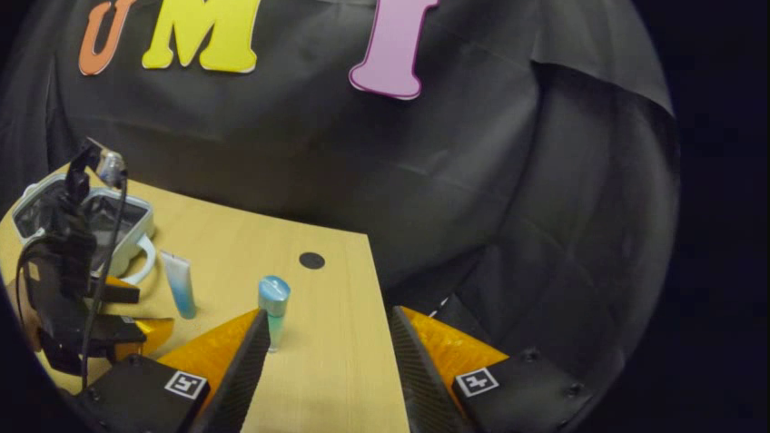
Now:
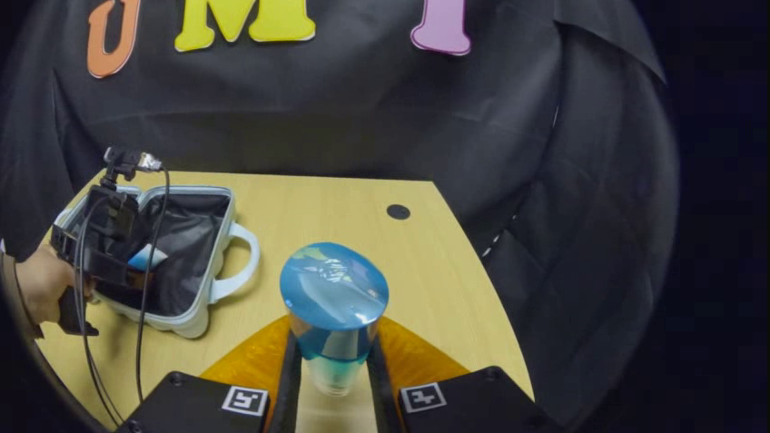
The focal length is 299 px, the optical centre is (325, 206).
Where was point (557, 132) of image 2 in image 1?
[521, 192]
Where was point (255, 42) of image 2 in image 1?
[203, 69]
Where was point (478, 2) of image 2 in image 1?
[436, 40]
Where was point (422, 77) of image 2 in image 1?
[360, 121]
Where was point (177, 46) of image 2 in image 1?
[143, 62]
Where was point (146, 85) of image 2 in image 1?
[116, 93]
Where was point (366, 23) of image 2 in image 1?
[304, 59]
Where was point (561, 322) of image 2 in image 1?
hidden
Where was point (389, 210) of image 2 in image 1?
[303, 257]
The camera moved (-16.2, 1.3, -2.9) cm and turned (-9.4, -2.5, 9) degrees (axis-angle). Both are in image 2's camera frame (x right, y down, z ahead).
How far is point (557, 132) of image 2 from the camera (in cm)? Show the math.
Same point in image 1: (521, 192)
Lens distortion: too large to triangulate
Depth ≈ 71.8 cm
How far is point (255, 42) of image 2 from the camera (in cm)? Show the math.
Same point in image 1: (203, 69)
Lens distortion: too large to triangulate
Depth ≈ 57.3 cm
